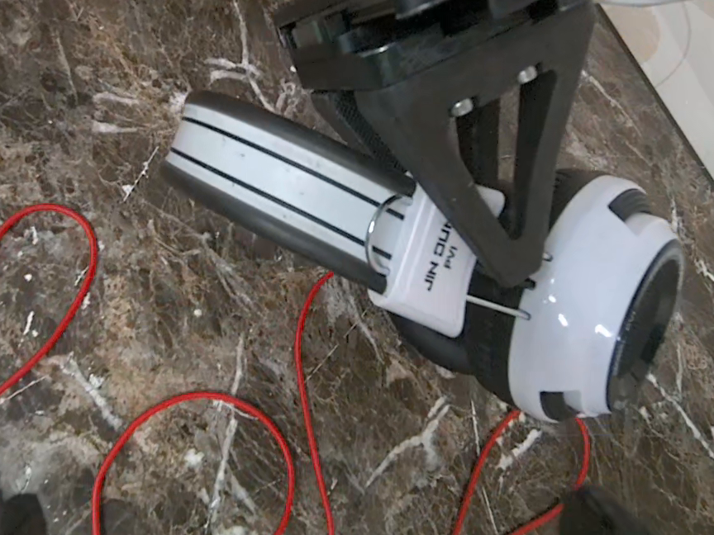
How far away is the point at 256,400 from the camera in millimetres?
307

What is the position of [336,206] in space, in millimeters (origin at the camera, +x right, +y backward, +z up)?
(-7, -182, 19)

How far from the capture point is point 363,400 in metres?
0.335

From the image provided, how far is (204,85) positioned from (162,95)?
0.026 meters

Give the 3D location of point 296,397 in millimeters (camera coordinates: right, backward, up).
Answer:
(-35, -317, -66)

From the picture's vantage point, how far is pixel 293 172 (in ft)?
0.600

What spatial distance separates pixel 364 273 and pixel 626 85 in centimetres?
40.1

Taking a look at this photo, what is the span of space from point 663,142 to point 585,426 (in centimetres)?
24.1

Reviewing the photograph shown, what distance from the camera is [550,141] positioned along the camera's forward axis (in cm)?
16.8

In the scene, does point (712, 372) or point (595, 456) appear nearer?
point (595, 456)

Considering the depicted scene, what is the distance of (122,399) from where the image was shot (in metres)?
0.277

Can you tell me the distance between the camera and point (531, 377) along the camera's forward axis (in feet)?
0.661

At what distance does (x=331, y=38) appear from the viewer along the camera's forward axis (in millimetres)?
153

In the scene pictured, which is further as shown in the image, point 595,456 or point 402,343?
point 595,456

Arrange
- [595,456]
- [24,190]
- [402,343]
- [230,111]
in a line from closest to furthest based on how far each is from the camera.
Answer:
[230,111], [24,190], [402,343], [595,456]

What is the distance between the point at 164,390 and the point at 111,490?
48 millimetres

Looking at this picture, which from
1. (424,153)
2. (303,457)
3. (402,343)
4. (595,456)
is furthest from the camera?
(595,456)

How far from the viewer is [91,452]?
0.268 m

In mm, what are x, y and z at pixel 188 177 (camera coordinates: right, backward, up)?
(-61, -193, 30)

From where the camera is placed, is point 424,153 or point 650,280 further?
point 650,280

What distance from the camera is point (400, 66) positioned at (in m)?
0.135

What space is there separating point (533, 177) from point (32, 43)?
264 mm

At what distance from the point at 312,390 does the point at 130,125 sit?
0.568ft
